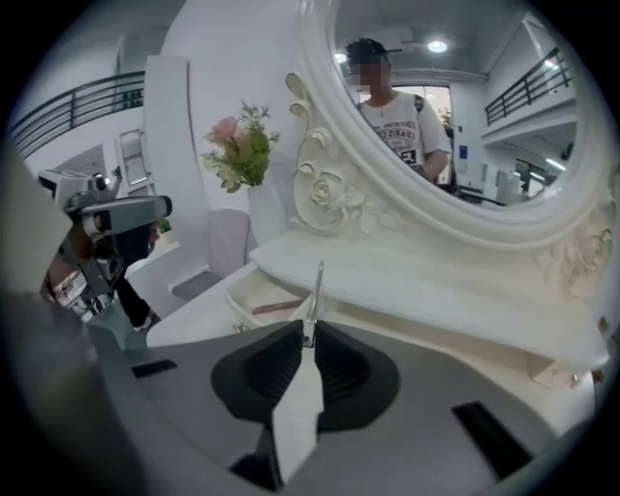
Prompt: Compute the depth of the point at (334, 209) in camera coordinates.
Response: 25 centimetres.

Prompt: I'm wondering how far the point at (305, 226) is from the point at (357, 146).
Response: 19 centimetres.

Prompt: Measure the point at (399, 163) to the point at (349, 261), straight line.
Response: 16 centimetres.

